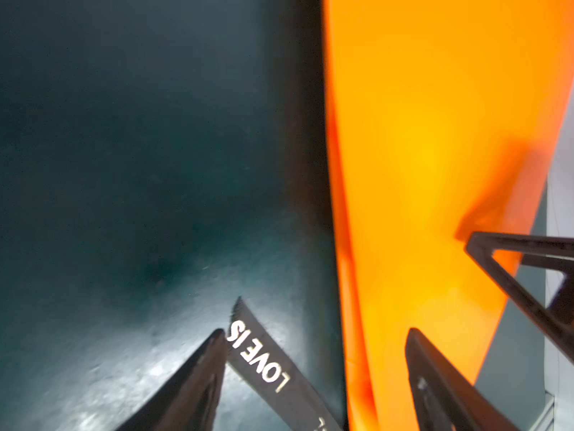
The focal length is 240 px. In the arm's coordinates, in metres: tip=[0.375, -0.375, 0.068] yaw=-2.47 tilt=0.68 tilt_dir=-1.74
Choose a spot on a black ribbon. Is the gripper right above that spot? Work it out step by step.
Black ribbon: pixel (269, 365)
Spot straight below the gripper: (261, 297)
Offset right in the image ~ 0.005 m
Offset up in the image ~ -0.040 m
Image right, in the arm's axes = (cos(yaw), sin(yaw)) = (cos(-2.47), sin(-2.47)) = (-0.783, -0.622)
Image up, in the arm's axes = (-sin(yaw), cos(yaw)) = (0.622, -0.783)
Move = offset right * image right + offset up * image up = 0.005 * (-0.783, -0.622) + (-0.040) * (0.622, -0.783) = (-0.029, 0.028) m
Goal = tip + move = (0.375, -0.375) + (-0.029, 0.028) = (0.346, -0.347) m
Length of the move = sqrt((-0.029)**2 + 0.028**2) = 0.040 m
Lined up (within 0.02 m)? 0.040 >= 0.02, so no
